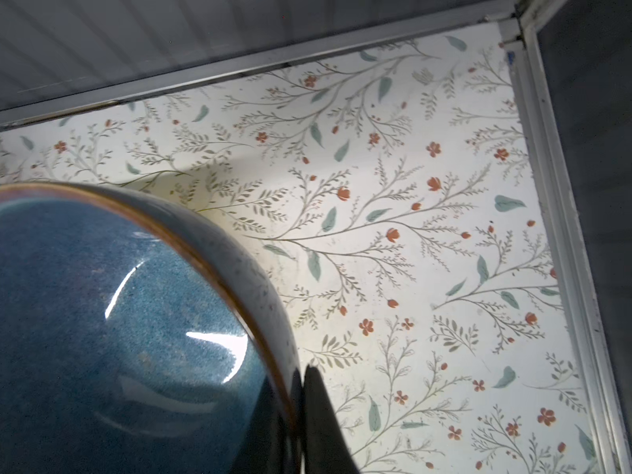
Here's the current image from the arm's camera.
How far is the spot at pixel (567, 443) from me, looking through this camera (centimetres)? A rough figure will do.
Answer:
Roughly 30cm
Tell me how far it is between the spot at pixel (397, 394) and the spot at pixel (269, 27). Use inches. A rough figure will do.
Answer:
Roughly 18in
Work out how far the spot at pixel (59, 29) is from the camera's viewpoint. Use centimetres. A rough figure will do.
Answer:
Roughly 28cm
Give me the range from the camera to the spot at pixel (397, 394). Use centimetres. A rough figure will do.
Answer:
Roughly 31cm
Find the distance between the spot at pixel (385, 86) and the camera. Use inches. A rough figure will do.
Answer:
Roughly 13in
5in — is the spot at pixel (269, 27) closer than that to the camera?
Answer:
No
